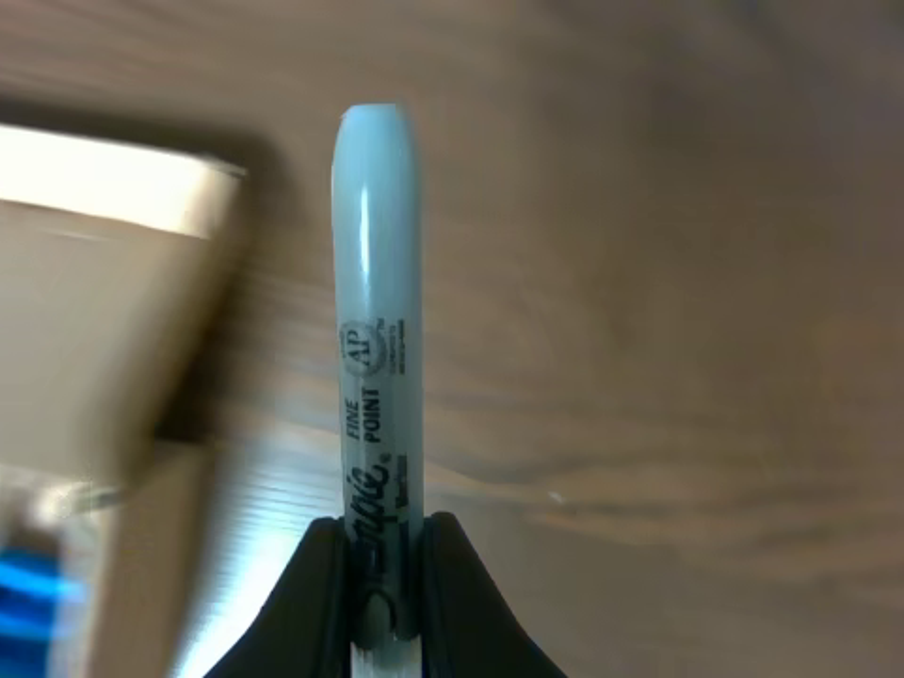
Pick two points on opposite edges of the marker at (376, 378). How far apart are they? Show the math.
True span ~ 1.1 cm
Edges: (339, 379), (420, 377)
Apparent span = sqrt((420 - 339)**2 + (379 - 377)**2) = 81 px
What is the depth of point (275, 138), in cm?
30.2
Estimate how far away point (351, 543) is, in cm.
8.4
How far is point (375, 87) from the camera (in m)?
0.30
